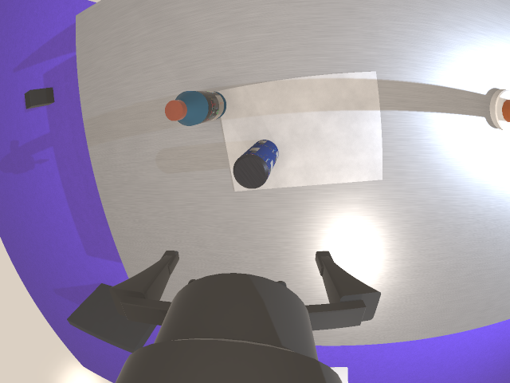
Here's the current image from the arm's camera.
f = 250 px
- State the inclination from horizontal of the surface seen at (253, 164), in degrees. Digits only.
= 0
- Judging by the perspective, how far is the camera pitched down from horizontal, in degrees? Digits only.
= 66
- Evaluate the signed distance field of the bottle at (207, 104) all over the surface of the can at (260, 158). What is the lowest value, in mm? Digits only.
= 85
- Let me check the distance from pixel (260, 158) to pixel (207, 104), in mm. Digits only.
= 125
